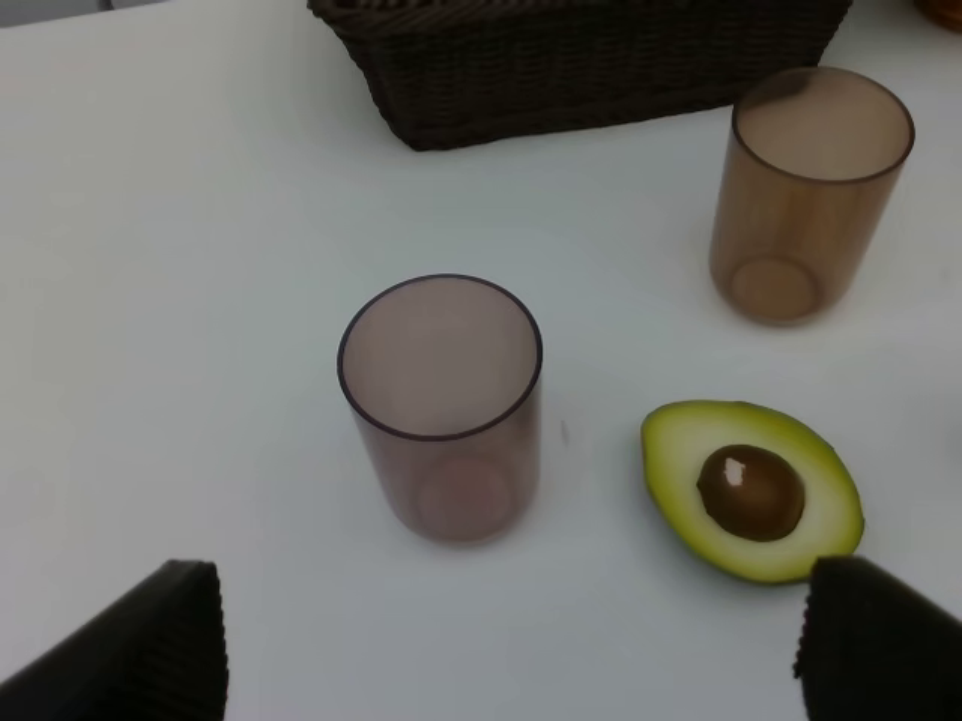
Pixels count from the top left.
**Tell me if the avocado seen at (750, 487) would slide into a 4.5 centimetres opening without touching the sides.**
No.

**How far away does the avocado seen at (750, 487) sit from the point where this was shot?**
34.1 centimetres.

